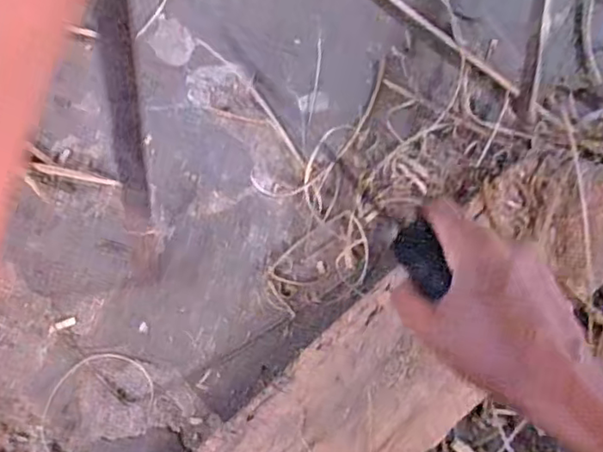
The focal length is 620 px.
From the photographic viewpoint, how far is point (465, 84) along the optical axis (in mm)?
596

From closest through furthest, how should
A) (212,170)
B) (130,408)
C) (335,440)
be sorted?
(335,440), (130,408), (212,170)

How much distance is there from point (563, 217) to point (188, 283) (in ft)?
1.044

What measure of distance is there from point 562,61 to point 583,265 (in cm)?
21.7

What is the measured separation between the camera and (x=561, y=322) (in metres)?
0.316

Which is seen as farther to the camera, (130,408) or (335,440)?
(130,408)

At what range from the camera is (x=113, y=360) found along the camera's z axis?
1.685ft

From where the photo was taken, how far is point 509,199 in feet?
1.743

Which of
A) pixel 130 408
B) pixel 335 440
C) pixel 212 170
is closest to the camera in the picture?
pixel 335 440

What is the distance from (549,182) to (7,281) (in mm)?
472

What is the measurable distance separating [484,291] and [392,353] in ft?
0.532

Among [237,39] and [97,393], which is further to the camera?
[237,39]

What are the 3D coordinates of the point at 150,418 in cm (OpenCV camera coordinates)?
(-12.8, 16.2, 49.8)

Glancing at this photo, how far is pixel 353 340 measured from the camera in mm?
474

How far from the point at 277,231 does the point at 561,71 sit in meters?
0.305

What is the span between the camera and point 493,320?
0.316 metres

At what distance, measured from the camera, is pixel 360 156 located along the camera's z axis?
572mm

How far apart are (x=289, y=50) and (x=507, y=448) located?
40.7 cm

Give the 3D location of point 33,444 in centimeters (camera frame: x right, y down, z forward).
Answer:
(-22.6, 18.3, 49.0)

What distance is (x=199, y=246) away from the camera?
548 mm

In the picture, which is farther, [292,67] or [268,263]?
[292,67]

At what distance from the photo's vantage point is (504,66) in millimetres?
606

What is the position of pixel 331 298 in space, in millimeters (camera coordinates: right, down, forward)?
(25, 63, 530)
